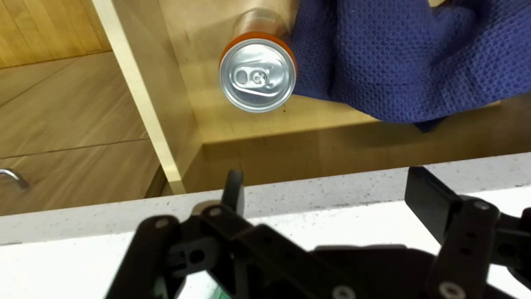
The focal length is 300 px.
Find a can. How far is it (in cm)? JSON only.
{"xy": [257, 61], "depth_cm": 21.9}
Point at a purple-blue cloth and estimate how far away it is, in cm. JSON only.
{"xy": [400, 58], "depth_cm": 25.4}
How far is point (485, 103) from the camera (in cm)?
24.9
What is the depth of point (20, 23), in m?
0.97
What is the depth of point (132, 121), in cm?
47.2
